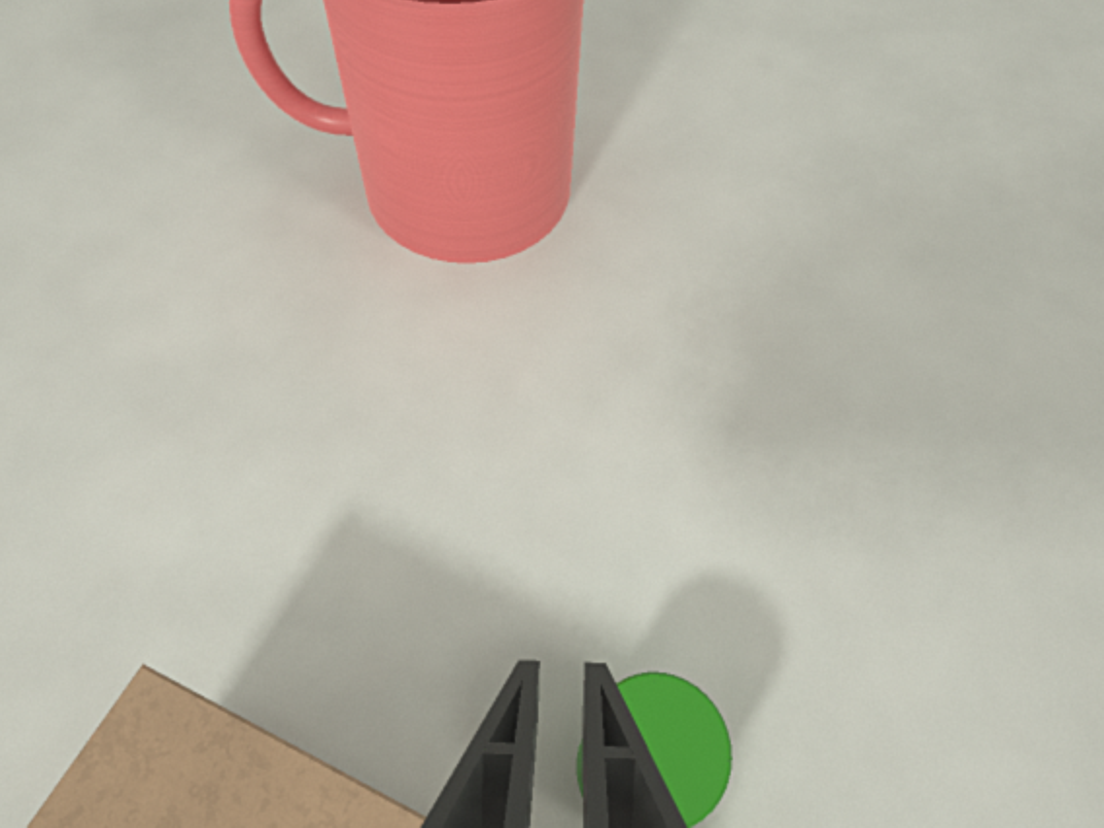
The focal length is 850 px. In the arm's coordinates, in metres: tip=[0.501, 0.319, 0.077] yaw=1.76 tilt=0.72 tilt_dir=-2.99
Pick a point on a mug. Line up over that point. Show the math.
Mug: at (442, 72)
Going straight down, the gripper lands at: (548, 751)
Gap right in the picture ≈ -0.039 m
Gap up in the picture ≈ 0.163 m
Picture right, in the arm's axes = (cos(yaw), sin(yaw)) = (cos(1.76), sin(1.76)) = (-0.188, 0.982)
Picture up, in the arm's axes = (-sin(yaw), cos(yaw)) = (-0.982, -0.188)
Move = gap right × picture right + gap up × picture up = -0.039 × (-0.188, 0.982) + 0.163 × (-0.982, -0.188) = (-0.153, -0.069) m
New position = tip + move = (0.501, 0.319) + (-0.153, -0.069) = (0.348, 0.250) m
Length of the move = √((-0.153)² + (-0.069)²) = 0.168 m
Lined up before the move (within 0.02 m)? 0.168 ≥ 0.02, so no
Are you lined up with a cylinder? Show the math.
Cylinder: at (679, 739)
Going straight down, the gripper lands at: (548, 751)
Gap right in the picture ≈ 0.029 m
Gap up in the picture ≈ -0.002 m
Picture right, in the arm's axes = (cos(yaw), sin(yaw)) = (cos(1.76), sin(1.76)) = (-0.188, 0.982)
Picture up, in the arm's axes = (-sin(yaw), cos(yaw)) = (-0.982, -0.188)
Move = gap right × picture right + gap up × picture up = 0.029 × (-0.188, 0.982) + (-0.002) × (-0.982, -0.188) = (-0.003, 0.029) m
New position = tip + move = (0.501, 0.319) + (-0.003, 0.029) = (0.498, 0.348) m
Length of the move = √((-0.003)² + 0.029²) = 0.029 m
Lined up (within 0.02 m)? 0.029 ≥ 0.02, so no
